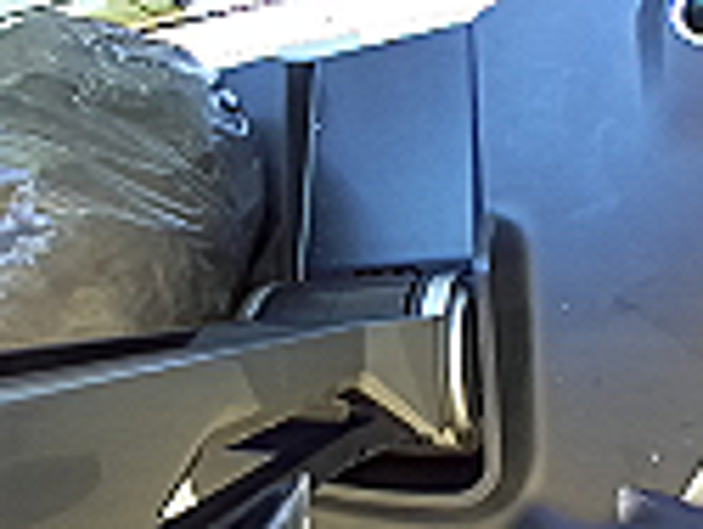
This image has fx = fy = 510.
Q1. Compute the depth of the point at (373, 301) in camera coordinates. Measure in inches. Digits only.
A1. 13.7

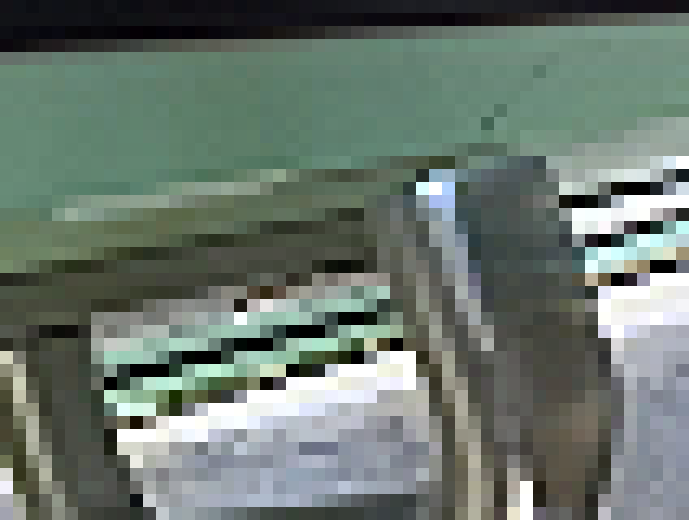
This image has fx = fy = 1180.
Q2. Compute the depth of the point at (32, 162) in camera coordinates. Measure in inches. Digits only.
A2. 5.9

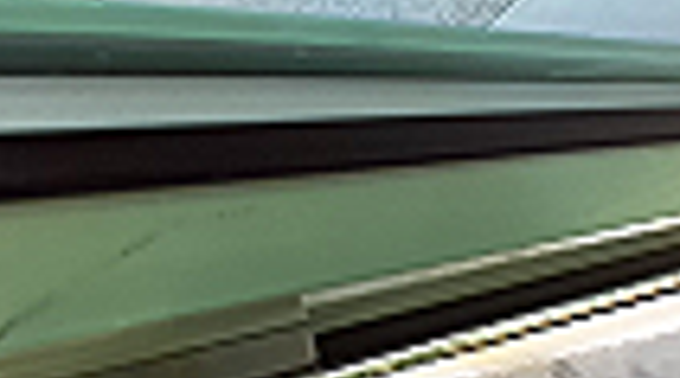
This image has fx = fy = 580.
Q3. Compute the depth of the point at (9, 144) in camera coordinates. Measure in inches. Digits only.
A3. 6.0

